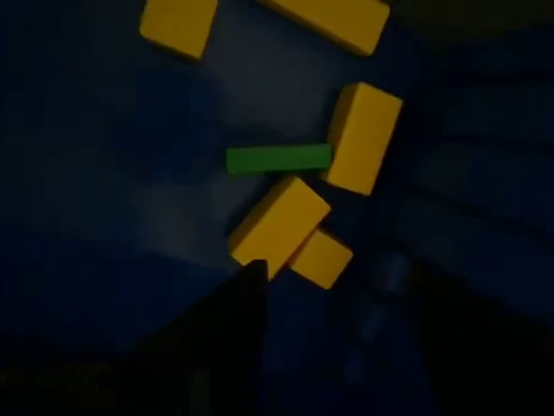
| left or right from the fingertips to the yellow rectangular toy block at x=366, y=111 | right |
| TCP delta to the green block at x=305, y=156 | 0.010 meters to the left; 0.013 meters up; 0.108 meters forward |
| Image vertical correction to aim the fingers at the yellow rectangular toy block at x=366, y=111 | up |
